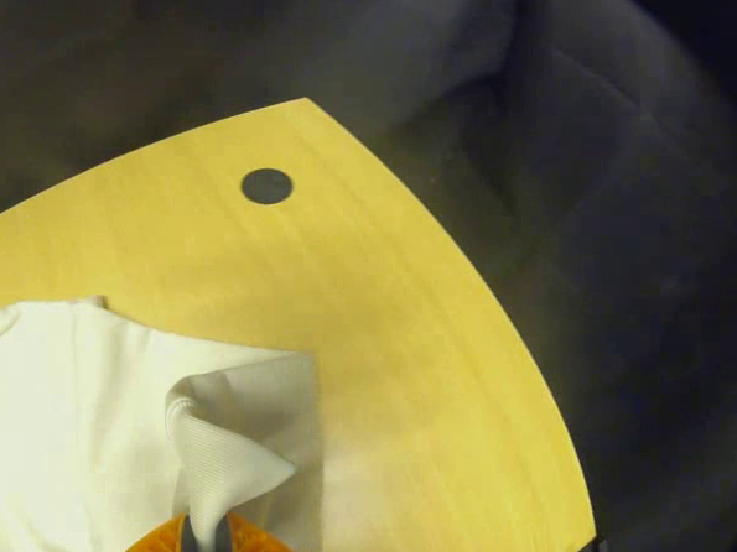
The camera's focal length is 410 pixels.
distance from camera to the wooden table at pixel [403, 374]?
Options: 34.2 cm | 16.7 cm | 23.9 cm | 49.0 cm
34.2 cm
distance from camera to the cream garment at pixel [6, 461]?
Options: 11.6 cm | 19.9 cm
19.9 cm
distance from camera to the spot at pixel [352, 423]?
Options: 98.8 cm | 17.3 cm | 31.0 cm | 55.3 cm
31.0 cm
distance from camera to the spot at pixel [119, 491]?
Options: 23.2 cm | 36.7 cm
23.2 cm
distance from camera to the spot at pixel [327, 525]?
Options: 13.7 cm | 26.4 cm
26.4 cm
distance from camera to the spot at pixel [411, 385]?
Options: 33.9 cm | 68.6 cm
33.9 cm
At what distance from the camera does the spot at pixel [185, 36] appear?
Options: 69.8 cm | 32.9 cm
32.9 cm
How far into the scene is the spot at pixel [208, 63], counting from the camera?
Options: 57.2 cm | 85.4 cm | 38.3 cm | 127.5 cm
38.3 cm
